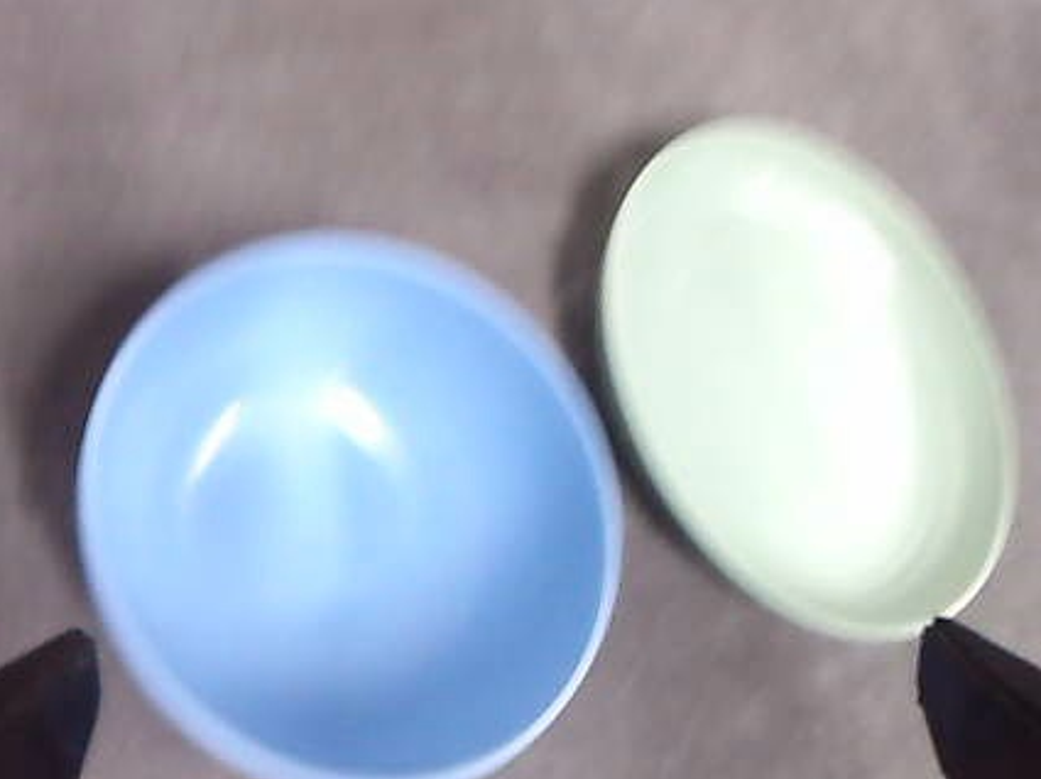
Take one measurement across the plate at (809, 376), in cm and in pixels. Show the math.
True size ~ 19.5 cm
Edges: (657, 155), (959, 608)
Size in the image = sqrt((959 - 657)**2 + (608 - 155)**2) = 544 px
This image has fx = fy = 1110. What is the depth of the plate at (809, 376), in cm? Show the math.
Distance = focal length * true size / size in the image = 1110 * 19.5 / 544 = 39.8 cm
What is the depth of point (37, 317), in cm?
29.2
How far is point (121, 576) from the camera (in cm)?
24.7
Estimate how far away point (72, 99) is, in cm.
31.7
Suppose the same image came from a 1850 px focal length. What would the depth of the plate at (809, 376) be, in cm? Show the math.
Distance = focal length * true size / size in the image = 1850 * 19.5 / 544 = 66.3 cm
